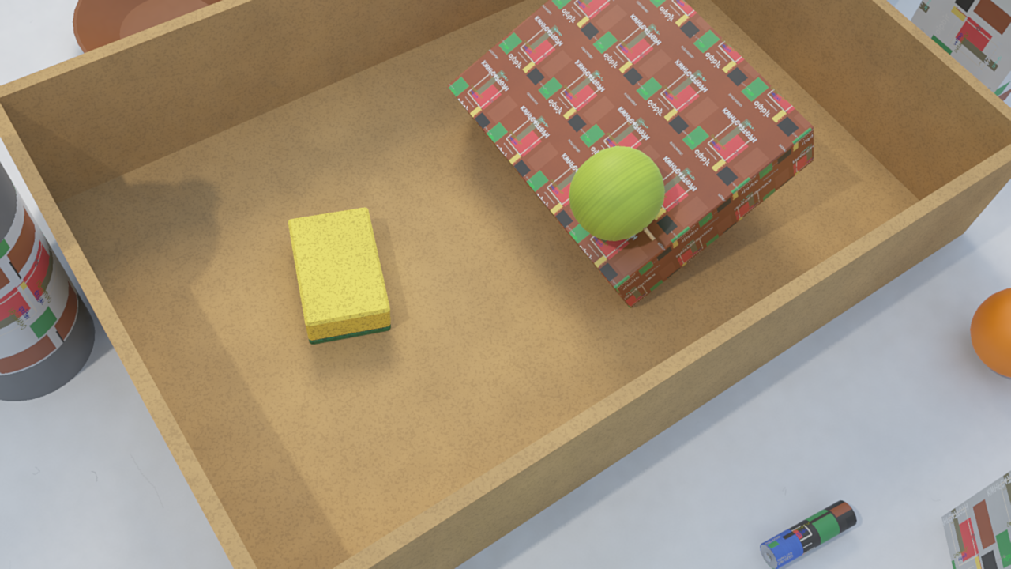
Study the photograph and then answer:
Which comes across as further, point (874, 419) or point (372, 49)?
point (372, 49)

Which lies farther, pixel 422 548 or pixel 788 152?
pixel 788 152

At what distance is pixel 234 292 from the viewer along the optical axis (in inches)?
27.72

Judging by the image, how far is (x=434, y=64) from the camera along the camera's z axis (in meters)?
0.831

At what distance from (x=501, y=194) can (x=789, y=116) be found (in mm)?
225

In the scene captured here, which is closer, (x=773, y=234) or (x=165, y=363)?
(x=165, y=363)

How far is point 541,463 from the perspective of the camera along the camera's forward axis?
54.2cm

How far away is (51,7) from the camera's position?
2.739ft

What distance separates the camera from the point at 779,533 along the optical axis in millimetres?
646

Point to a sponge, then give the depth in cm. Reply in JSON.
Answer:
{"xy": [339, 276], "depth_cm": 68.2}

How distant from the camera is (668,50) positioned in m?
0.703

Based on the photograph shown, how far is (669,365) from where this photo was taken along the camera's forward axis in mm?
569

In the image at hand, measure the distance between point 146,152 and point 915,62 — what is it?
586mm

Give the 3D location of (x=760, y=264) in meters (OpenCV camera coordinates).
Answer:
(0.196, -0.015, 0.752)

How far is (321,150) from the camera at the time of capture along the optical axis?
77.5 centimetres

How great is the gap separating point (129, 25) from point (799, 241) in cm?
58.1

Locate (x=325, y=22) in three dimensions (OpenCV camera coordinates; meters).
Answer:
(-0.139, -0.202, 0.752)

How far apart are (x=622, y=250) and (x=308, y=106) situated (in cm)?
29.7
